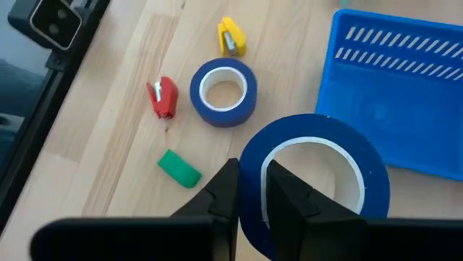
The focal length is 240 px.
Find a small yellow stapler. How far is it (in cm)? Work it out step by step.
Position in the image: (232, 38)
Edges: (219, 37), (244, 35)
Size in pixels = sqrt((244 - 219)^2 + (37 - 35)^2) = 25 px
True size: about 2.5 cm
Depth = focal length * true size / size in pixels = 240 * 2.5 / 25 = 24.0 cm
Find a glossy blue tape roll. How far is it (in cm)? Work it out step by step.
Position in the image: (224, 69)
Edges: (223, 58), (223, 127)
Size in pixels = 127 - 58 = 69 px
True size: about 6.4 cm
Depth = focal length * true size / size in pixels = 240 * 6.4 / 69 = 22.3 cm
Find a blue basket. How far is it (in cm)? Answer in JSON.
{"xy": [391, 89], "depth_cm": 22.1}
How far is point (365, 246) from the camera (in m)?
0.039
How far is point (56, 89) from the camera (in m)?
0.246
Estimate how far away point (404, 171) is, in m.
0.204
